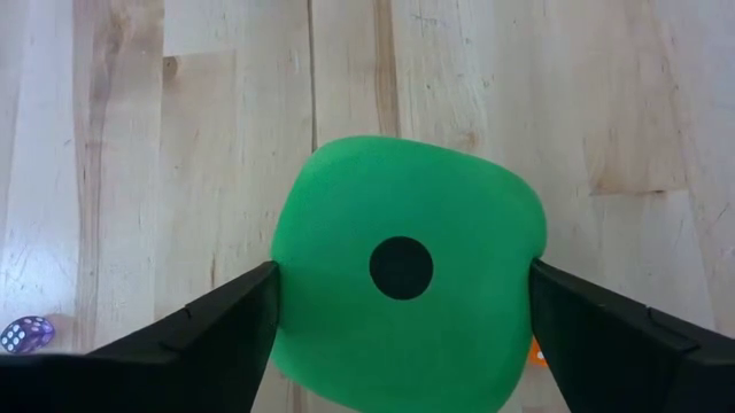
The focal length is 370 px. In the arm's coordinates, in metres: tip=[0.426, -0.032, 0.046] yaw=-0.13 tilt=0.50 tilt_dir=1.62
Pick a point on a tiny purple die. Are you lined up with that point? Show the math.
Tiny purple die: at (26, 334)
Where the gripper would land: (405, 274)
Offset right in the image ≈ -0.185 m
Offset up in the image ≈ -0.030 m
Image right, in the arm's axes = (cos(yaw), sin(yaw)) = (cos(-0.13), sin(-0.13)) = (0.992, -0.130)
Image up, in the arm's axes = (-sin(yaw), cos(yaw)) = (0.130, 0.992)
Move = offset right × image right + offset up × image up = -0.185 × (0.992, -0.130) + (-0.030) × (0.130, 0.992) = (-0.187, -0.006) m
New position = tip + move = (0.426, -0.032) + (-0.187, -0.006) = (0.239, -0.038) m
Distance to move = √((-0.187)² + (-0.006)²) = 0.187 m
Lined up (within 0.02 m)? 0.187 ≥ 0.02, so no
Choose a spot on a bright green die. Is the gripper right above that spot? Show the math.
Bright green die: at (409, 240)
Where the gripper would land: (405, 274)
Offset right in the image ≈ 0.001 m
Offset up in the image ≈ 0.009 m
Image right, in the arm's axes = (cos(yaw), sin(yaw)) = (cos(-0.13), sin(-0.13)) = (0.992, -0.130)
Image up, in the arm's axes = (-sin(yaw), cos(yaw)) = (0.130, 0.992)
Move = offset right × image right + offset up × image up = 0.001 × (0.992, -0.130) + 0.009 × (0.130, 0.992) = (0.002, 0.009) m
New position = tip + move = (0.426, -0.032) + (0.002, 0.009) = (0.428, -0.023) m
Distance to move = √(0.002² + 0.009²) = 0.009 m
Lined up (within 0.02 m)? 0.009 < 0.02, so yes
